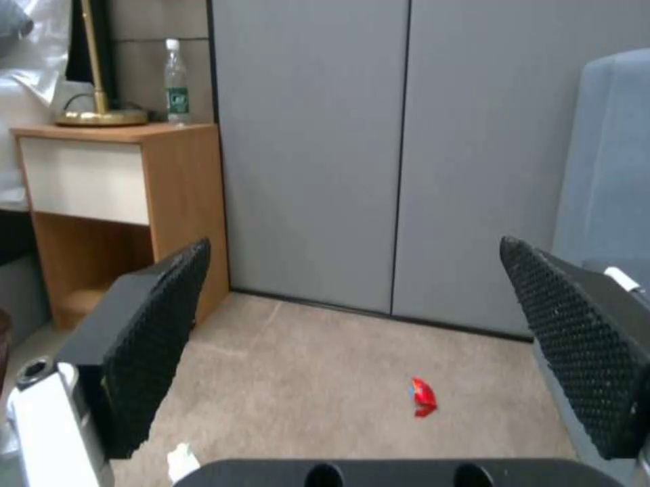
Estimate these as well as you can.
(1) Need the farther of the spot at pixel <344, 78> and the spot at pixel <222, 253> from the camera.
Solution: the spot at pixel <222, 253>
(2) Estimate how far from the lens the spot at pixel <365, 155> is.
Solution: 92.3 cm
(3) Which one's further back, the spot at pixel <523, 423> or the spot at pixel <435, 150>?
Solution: the spot at pixel <435, 150>
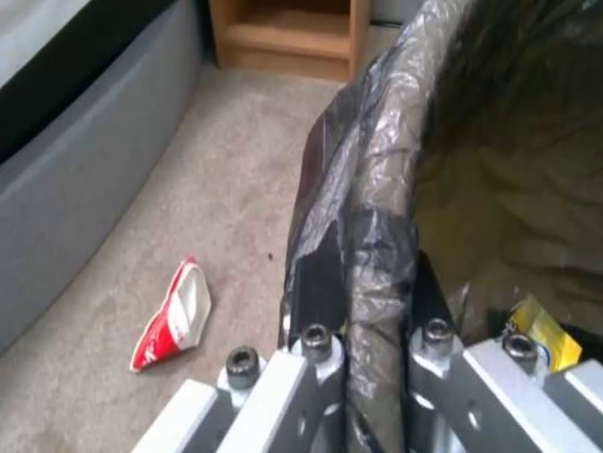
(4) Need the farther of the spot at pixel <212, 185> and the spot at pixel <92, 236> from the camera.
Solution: the spot at pixel <212, 185>
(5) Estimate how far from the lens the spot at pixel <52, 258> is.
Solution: 62.9 cm
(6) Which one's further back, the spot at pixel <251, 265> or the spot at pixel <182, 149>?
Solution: the spot at pixel <182, 149>
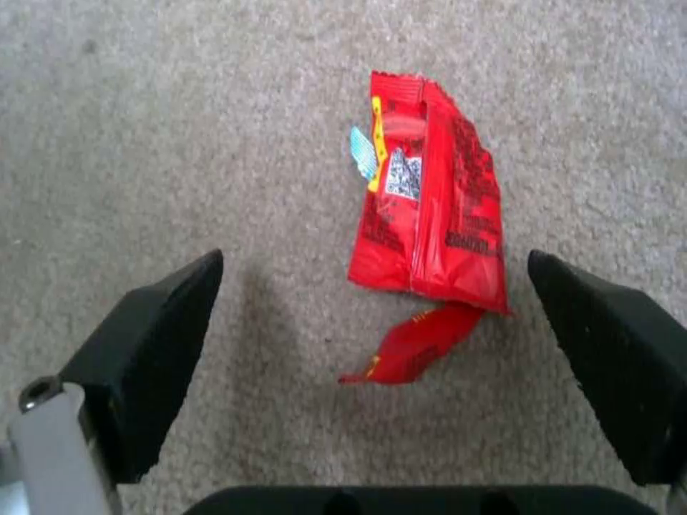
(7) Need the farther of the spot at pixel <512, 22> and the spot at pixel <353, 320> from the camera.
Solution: the spot at pixel <512, 22>
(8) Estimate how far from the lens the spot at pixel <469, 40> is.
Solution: 16.1 cm
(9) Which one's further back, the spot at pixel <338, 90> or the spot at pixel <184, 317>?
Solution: the spot at pixel <338, 90>
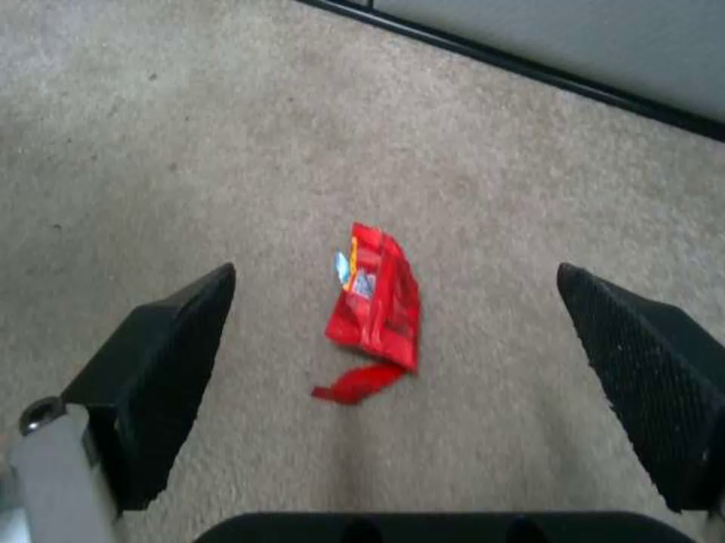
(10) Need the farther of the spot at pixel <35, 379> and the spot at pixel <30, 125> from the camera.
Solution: the spot at pixel <30, 125>
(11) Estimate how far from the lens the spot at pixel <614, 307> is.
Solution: 9.5 cm
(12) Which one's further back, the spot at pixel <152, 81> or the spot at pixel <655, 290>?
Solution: the spot at pixel <152, 81>
